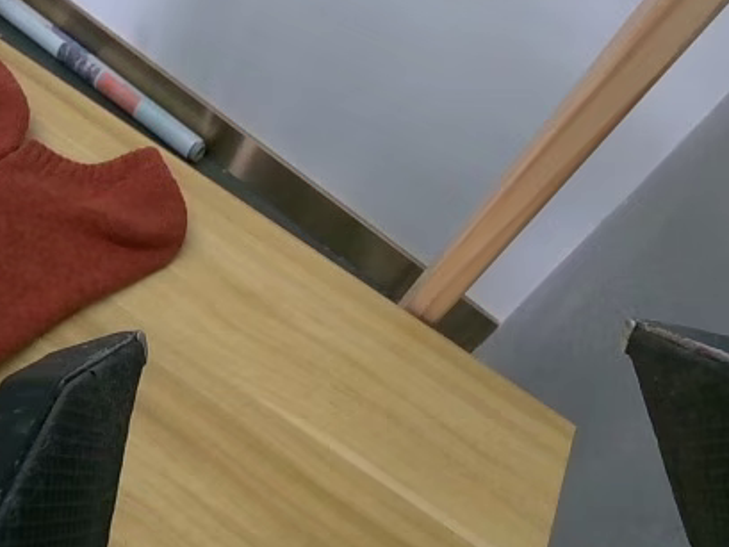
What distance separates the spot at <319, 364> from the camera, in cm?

approximately 34.4 centimeters

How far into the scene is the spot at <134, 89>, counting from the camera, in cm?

approximately 126.9 centimeters

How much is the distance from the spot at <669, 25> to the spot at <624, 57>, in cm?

approximately 2.4 centimeters

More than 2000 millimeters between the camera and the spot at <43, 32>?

nope

